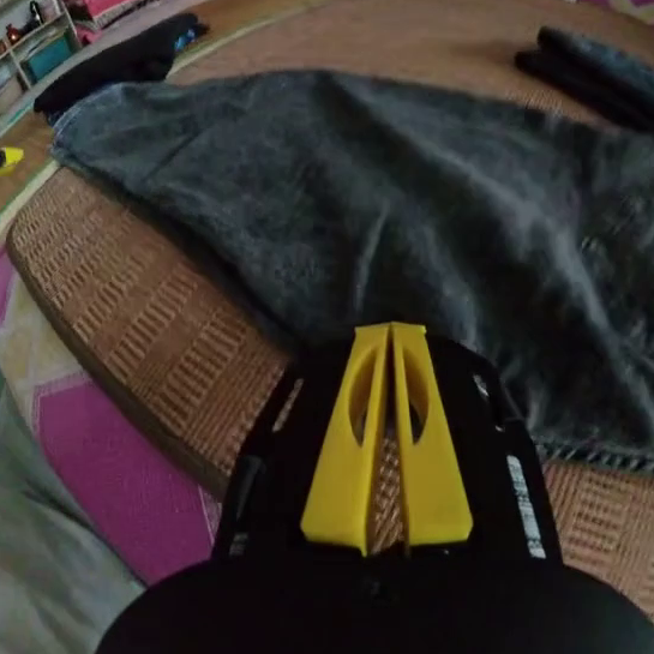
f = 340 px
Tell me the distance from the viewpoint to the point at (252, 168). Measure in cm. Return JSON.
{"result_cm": 34.5}
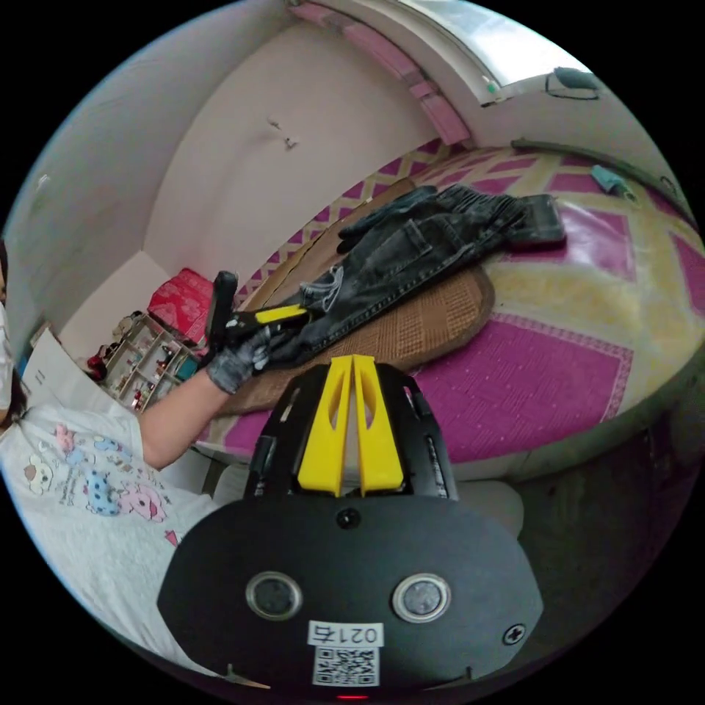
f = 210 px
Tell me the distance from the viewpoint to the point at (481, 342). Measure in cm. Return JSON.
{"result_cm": 21.7}
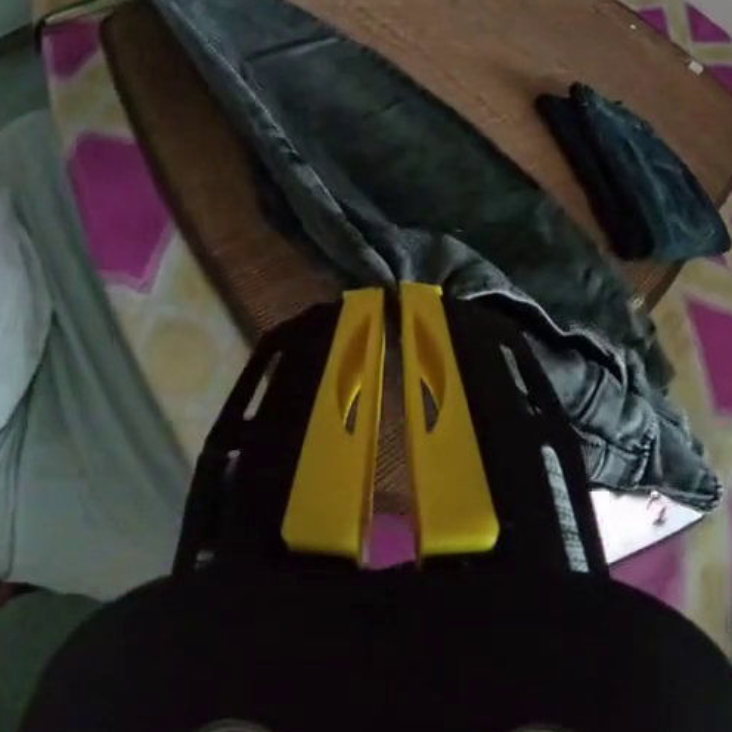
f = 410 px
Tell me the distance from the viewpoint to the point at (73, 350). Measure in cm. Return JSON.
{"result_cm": 39.0}
